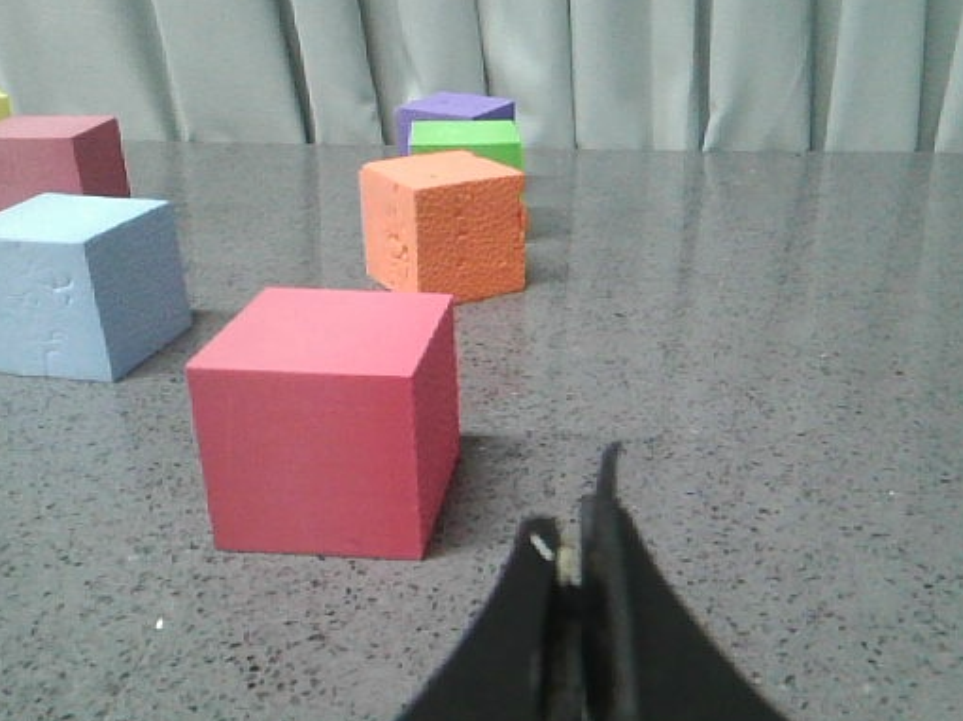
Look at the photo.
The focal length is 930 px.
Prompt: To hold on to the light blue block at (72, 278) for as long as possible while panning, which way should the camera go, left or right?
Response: Left.

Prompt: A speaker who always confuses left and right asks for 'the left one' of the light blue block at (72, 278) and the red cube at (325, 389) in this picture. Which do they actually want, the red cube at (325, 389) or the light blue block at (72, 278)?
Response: The red cube.

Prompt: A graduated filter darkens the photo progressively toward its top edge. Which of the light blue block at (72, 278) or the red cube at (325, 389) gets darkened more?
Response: The light blue block.

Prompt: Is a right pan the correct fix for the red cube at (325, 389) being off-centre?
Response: No.

